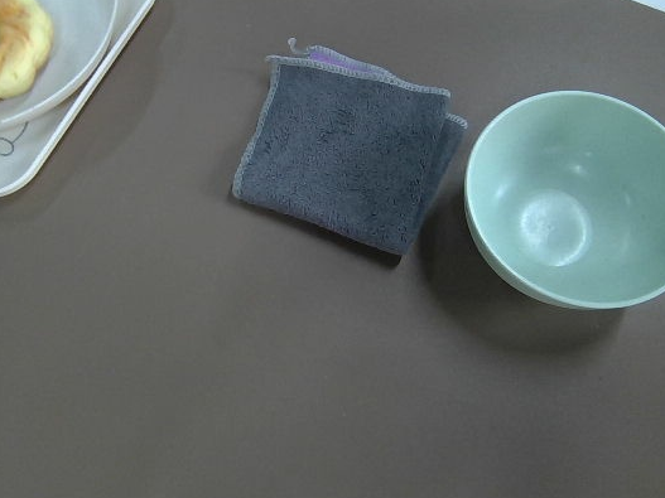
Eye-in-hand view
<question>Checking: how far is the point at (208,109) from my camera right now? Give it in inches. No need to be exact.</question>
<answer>16 in</answer>
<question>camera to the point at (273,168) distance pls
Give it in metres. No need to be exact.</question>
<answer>0.38 m</answer>
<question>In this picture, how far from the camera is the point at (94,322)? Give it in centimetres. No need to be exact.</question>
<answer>36 cm</answer>
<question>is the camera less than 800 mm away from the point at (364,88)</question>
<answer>yep</answer>
